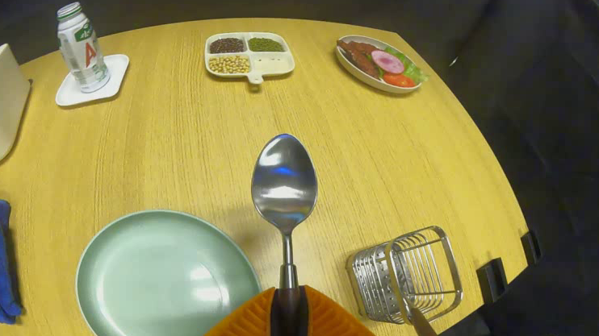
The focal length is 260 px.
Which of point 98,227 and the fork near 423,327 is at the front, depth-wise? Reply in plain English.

Of the two, point 98,227 and the fork near 423,327, the one nearest the camera is the fork near 423,327.

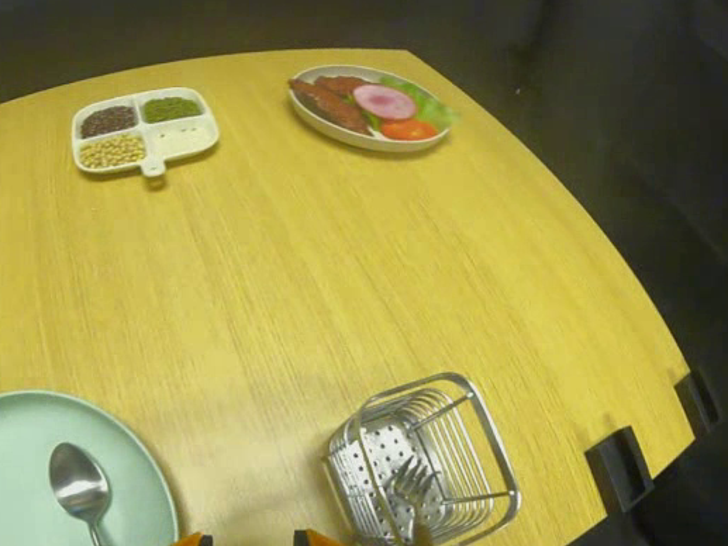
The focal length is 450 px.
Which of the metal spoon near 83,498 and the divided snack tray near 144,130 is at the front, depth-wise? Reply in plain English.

Of the two, the metal spoon near 83,498 and the divided snack tray near 144,130, the one nearest the camera is the metal spoon.

